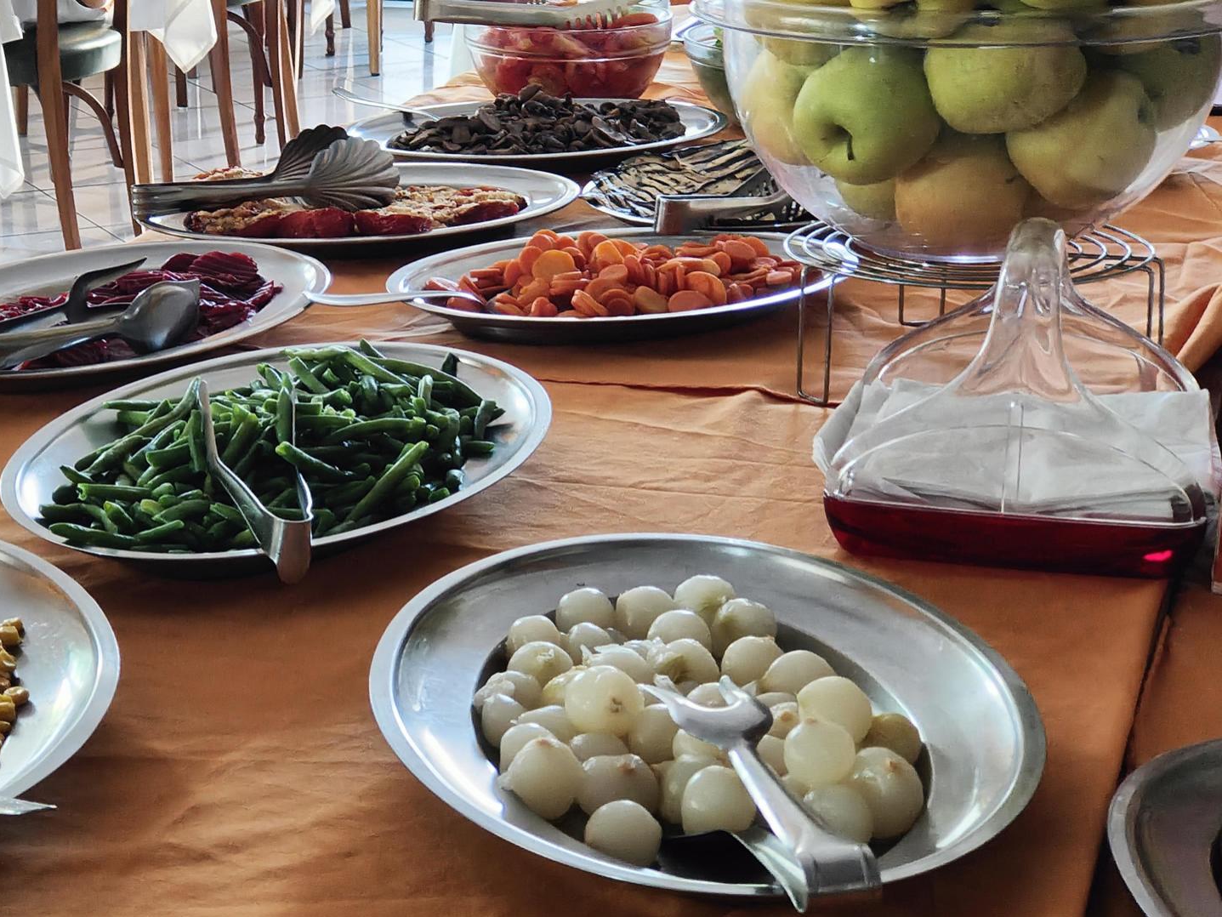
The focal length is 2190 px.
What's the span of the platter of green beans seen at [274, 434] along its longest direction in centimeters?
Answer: 35 centimeters
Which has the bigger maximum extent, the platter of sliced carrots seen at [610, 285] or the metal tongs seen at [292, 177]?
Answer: the platter of sliced carrots
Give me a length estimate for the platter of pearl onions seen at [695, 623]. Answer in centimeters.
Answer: 34 centimeters
